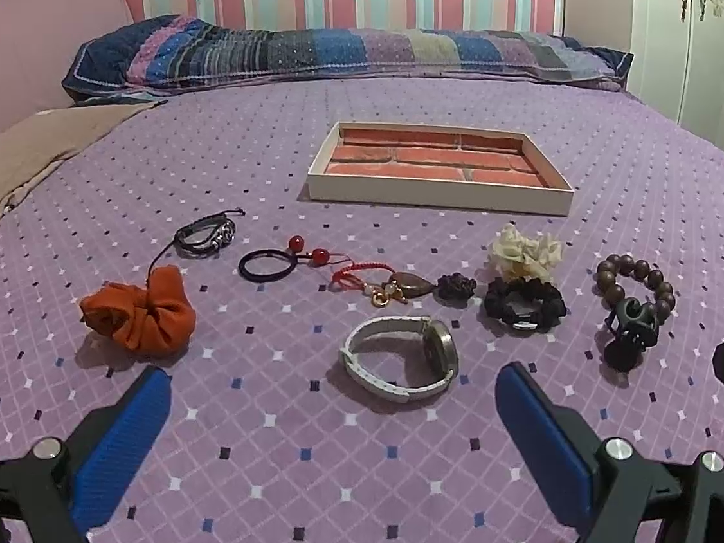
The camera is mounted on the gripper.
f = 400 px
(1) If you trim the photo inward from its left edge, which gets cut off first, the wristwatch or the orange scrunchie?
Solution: The orange scrunchie
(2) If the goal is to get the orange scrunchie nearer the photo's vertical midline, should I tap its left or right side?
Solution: Left
